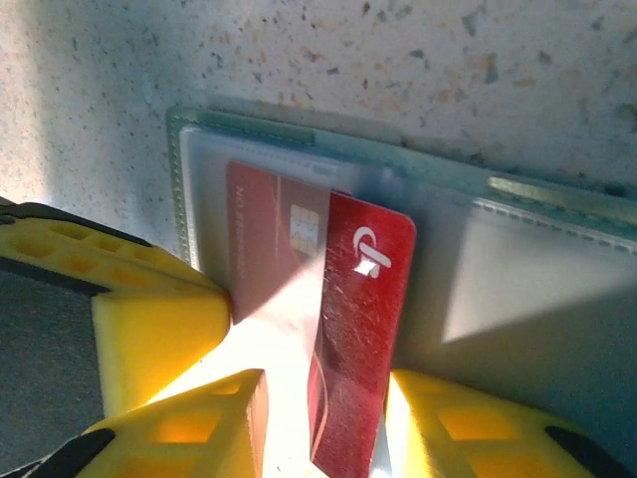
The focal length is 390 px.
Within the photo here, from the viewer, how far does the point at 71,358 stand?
8.8cm

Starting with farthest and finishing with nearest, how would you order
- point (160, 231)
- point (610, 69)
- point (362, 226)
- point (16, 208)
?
point (160, 231)
point (16, 208)
point (362, 226)
point (610, 69)

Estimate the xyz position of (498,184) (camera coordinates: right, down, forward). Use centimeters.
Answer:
(3.1, -1.0, 6.8)

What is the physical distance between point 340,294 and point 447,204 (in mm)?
31

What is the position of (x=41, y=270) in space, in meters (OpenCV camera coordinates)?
(-0.063, 0.006, 0.087)

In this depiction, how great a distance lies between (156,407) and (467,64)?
0.083m

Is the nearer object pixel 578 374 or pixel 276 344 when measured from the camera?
pixel 578 374

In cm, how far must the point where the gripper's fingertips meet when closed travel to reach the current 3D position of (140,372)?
4.6

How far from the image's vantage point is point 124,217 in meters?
0.189

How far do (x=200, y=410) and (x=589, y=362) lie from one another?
68mm

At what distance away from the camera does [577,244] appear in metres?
0.061

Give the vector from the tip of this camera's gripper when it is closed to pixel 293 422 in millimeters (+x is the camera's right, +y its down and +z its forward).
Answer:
(-10, 25, 37)

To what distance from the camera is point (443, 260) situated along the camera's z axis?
3.03 inches

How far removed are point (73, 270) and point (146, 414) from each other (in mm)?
46

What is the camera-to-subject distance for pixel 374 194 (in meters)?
0.077

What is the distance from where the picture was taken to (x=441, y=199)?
7.3 centimetres

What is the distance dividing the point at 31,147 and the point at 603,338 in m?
0.328

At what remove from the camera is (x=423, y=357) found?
87 mm

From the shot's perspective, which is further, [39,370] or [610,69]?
[39,370]

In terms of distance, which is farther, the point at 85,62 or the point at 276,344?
the point at 85,62

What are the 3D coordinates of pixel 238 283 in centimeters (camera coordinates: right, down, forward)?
(-2.5, 1.2, 11.8)

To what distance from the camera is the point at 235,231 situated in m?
0.111

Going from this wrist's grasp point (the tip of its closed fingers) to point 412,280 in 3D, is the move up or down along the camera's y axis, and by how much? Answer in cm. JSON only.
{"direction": "up", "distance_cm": 2.7}

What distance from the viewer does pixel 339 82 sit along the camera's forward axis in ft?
0.283

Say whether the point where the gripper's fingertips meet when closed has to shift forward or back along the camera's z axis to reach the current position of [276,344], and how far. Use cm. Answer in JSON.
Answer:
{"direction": "forward", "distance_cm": 2.1}

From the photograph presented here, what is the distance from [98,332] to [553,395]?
0.312ft

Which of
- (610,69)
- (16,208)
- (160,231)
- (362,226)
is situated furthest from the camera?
(160,231)
